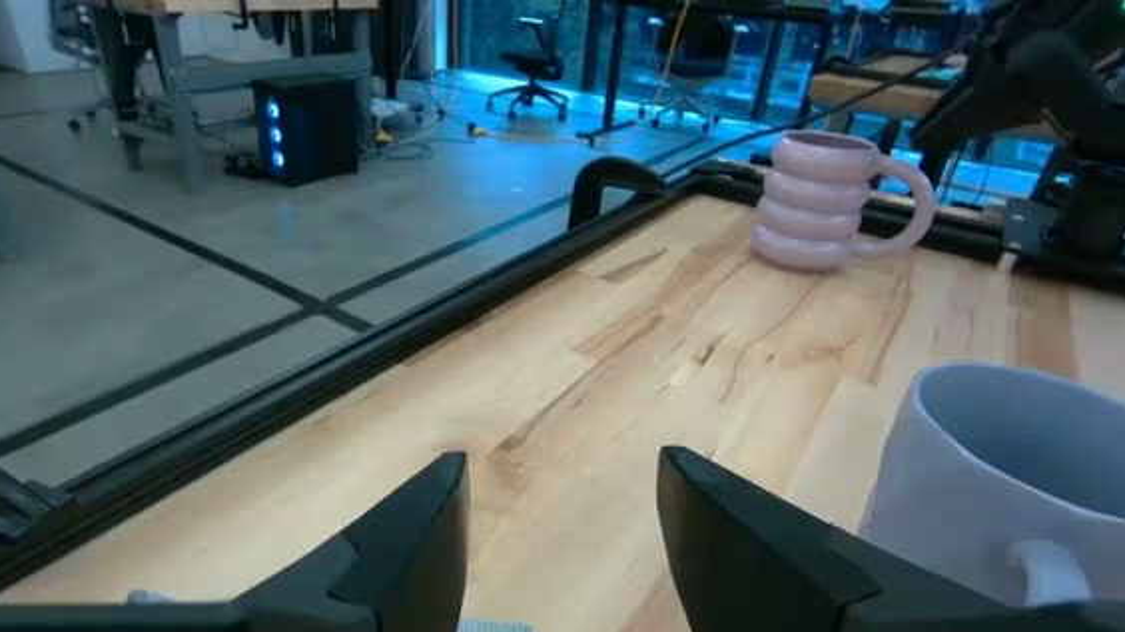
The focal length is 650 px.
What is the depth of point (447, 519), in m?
0.082
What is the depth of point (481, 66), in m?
5.263
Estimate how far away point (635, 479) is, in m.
0.326
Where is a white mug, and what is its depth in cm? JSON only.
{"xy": [1002, 495], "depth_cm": 18.8}
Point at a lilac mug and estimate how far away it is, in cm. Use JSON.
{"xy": [828, 162], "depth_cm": 52.4}
